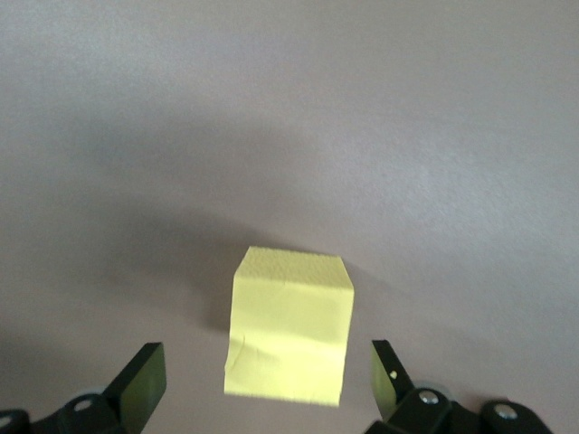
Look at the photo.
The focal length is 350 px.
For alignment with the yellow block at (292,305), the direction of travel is right.
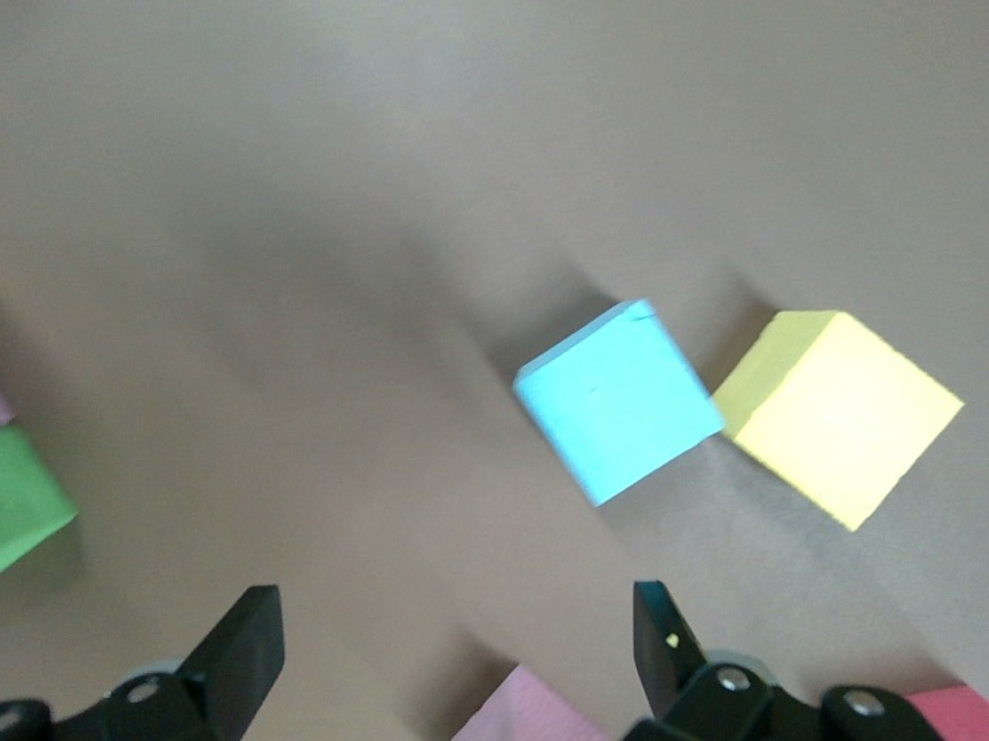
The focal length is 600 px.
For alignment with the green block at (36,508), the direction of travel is left.
